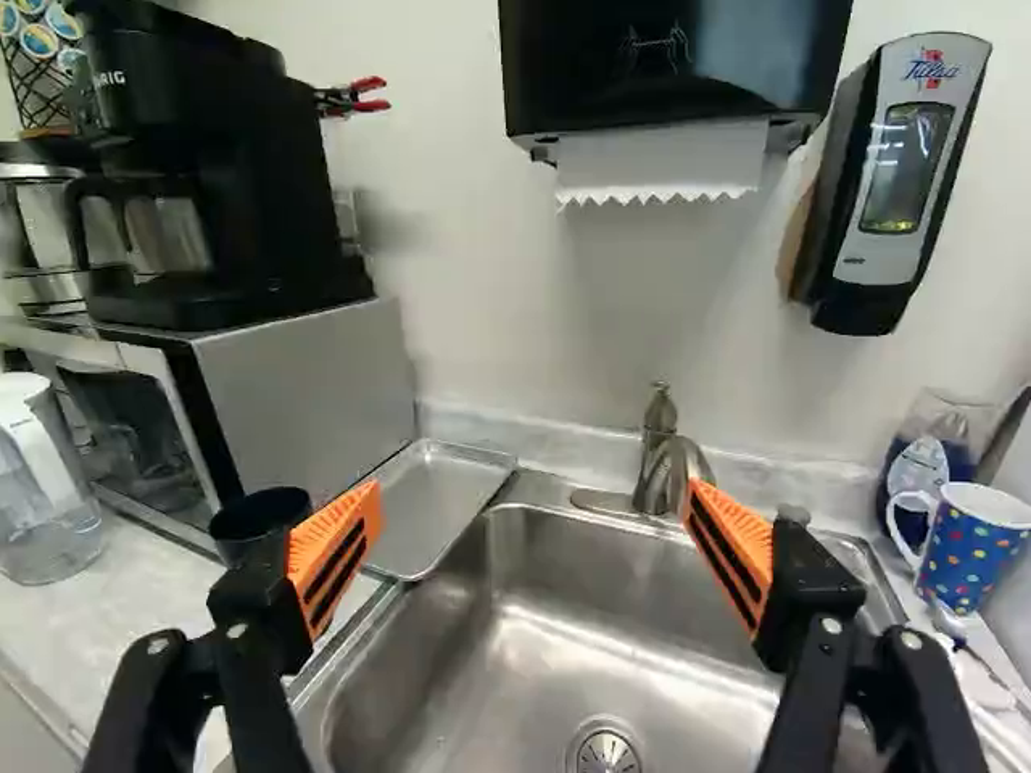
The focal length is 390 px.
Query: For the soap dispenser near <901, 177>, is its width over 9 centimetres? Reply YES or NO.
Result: YES
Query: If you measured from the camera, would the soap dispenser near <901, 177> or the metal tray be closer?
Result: the soap dispenser
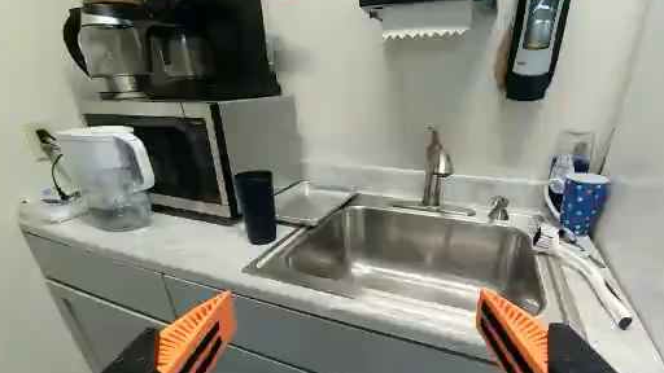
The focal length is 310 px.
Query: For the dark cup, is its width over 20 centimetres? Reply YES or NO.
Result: NO
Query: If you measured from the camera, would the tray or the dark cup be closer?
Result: the dark cup
